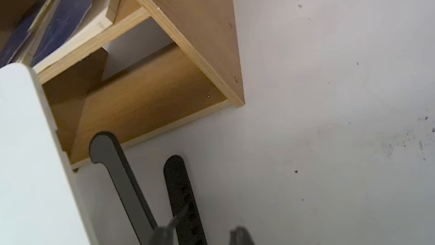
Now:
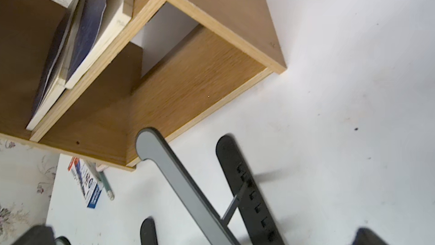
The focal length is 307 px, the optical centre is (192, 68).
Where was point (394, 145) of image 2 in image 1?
[325, 192]
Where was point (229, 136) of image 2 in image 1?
[179, 157]
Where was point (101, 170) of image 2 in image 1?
hidden
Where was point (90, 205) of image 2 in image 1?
hidden
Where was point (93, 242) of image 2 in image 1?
hidden
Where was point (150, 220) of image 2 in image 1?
hidden
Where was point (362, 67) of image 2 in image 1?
[310, 118]
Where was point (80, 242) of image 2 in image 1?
out of view
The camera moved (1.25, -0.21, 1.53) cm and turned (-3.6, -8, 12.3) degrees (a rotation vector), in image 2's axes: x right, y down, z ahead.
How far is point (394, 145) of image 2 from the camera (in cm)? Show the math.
In image 1: (325, 192)
Lens distortion: small, but non-square pixels can throw off triangulation
Depth ≈ 23.8 cm
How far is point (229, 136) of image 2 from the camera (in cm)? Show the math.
In image 1: (179, 157)
Lens distortion: small, but non-square pixels can throw off triangulation
Depth ≈ 36.9 cm
